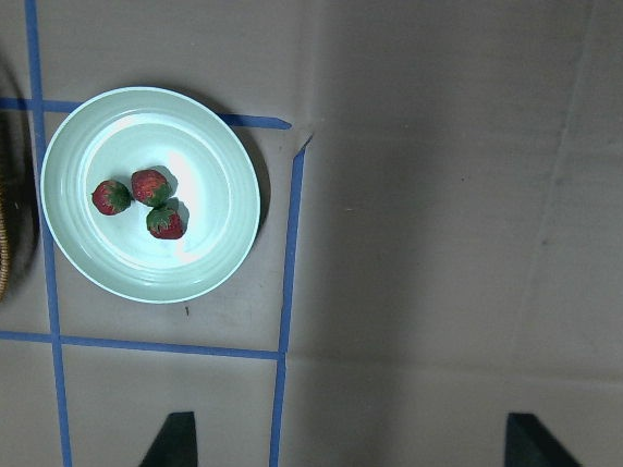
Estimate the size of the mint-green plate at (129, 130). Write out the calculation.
Physical size ≈ 19.7 cm
Edges: (69, 115), (230, 275)
Size in pixels = √((230 - 69)² + (275 - 115)²) = 227 px
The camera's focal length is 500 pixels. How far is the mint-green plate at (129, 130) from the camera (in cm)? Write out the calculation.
Depth = focal length × physical size / size in pixels = 500 × 19.7 / 227 = 43.4 cm
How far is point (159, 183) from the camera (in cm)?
45.1
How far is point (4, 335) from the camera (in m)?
0.526
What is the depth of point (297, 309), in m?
0.514
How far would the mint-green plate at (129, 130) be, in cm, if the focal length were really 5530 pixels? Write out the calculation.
Depth = focal length × physical size / size in pixels = 5530 × 19.7 / 227 = 479.9 cm
